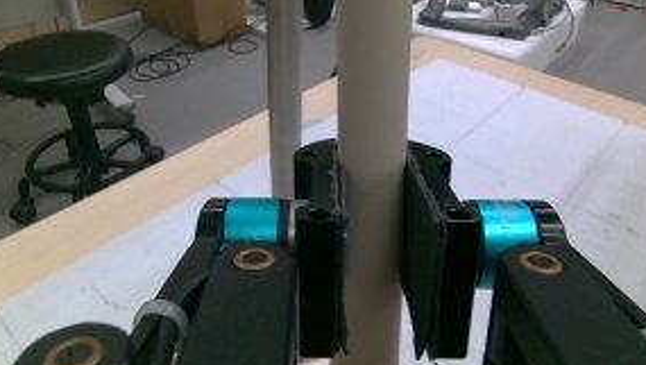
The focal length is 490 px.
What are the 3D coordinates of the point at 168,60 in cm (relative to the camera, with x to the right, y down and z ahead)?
(-69.6, -55.4, 219.2)

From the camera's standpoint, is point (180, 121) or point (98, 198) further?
point (180, 121)

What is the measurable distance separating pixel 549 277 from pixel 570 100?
25.62 inches

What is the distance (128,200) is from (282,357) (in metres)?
0.441

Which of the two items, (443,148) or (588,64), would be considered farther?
(588,64)

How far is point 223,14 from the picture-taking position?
229.1 centimetres

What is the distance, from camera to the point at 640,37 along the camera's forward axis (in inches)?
101.63

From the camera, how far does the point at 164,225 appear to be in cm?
41.7

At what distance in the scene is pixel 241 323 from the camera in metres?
0.056

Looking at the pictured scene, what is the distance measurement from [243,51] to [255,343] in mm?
2352

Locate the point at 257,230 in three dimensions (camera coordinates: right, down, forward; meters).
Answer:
(-0.010, 0.007, 0.078)

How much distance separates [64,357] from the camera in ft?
0.177

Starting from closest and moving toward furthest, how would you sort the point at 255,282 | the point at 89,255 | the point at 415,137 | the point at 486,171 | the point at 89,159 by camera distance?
1. the point at 255,282
2. the point at 89,255
3. the point at 486,171
4. the point at 415,137
5. the point at 89,159

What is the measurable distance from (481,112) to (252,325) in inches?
22.60

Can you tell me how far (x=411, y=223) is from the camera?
0.091m

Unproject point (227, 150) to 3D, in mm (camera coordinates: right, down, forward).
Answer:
(-102, -34, 524)

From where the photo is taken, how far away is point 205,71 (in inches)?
82.99

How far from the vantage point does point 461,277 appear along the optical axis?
77mm

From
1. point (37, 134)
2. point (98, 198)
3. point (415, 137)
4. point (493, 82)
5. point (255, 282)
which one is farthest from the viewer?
point (37, 134)

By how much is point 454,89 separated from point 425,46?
173 mm

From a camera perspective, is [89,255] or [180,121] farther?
[180,121]

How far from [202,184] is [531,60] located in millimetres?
1841

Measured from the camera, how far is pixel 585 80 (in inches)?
84.70
